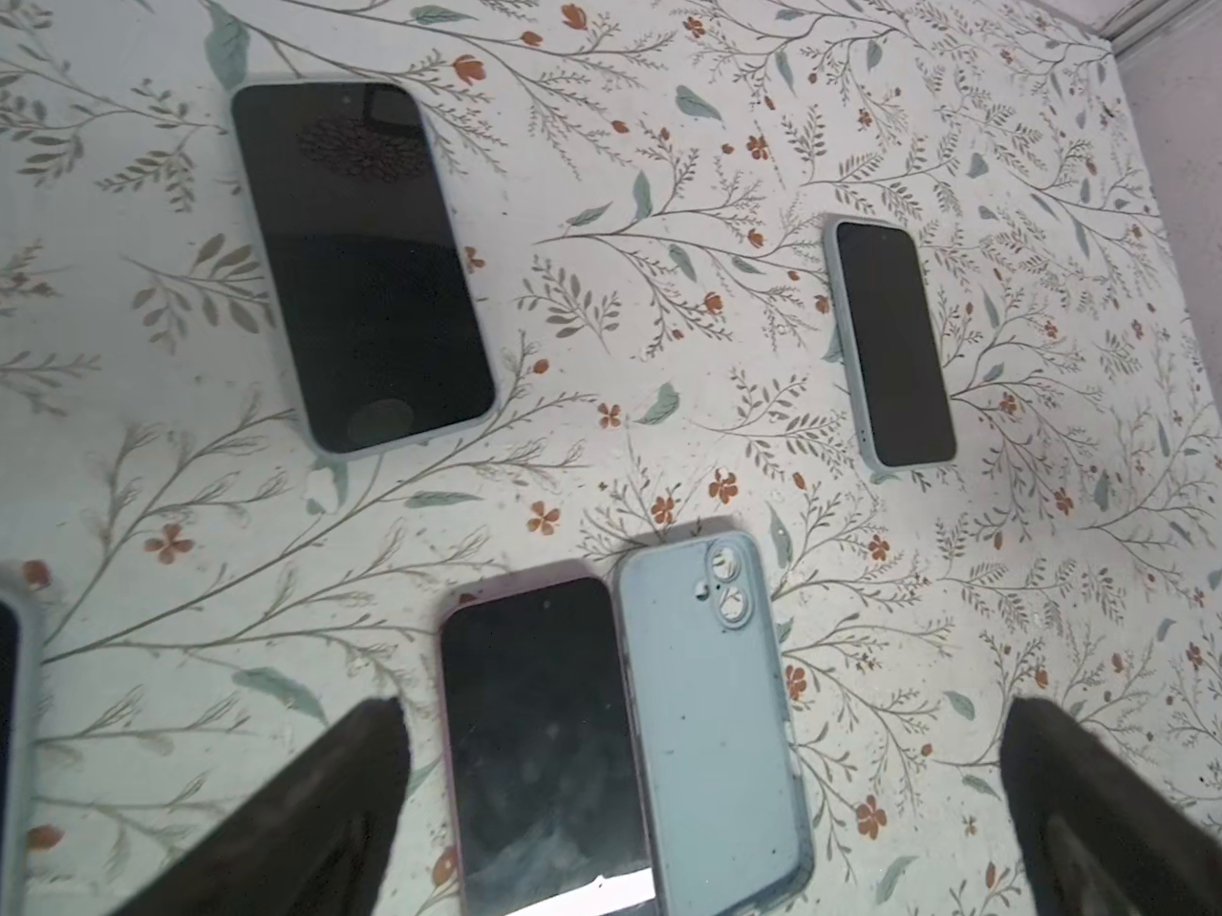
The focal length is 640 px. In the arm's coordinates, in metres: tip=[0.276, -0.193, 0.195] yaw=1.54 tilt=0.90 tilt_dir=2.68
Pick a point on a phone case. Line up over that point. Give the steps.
Phone case: pixel (712, 710)
Going straight down, the gripper lands at: (475, 657)
Error right in the picture ≈ 0.108 m
Error up in the picture ≈ -0.027 m
Picture right, in the arm's axes = (cos(yaw), sin(yaw)) = (cos(1.54), sin(1.54)) = (0.031, 1.000)
Picture up, in the arm's axes = (-sin(yaw), cos(yaw)) = (-1.000, 0.031)
Move = error right × picture right + error up × picture up = 0.108 × (0.031, 1.000) + (-0.027) × (-1.000, 0.031) = (0.030, 0.107) m
New position = tip + move = (0.276, -0.193) + (0.030, 0.107) = (0.306, -0.086) m
Distance to move = √(0.030² + 0.107²) = 0.111 m
Lined up before the move (within 0.02 m)? 0.111 ≥ 0.02, so no
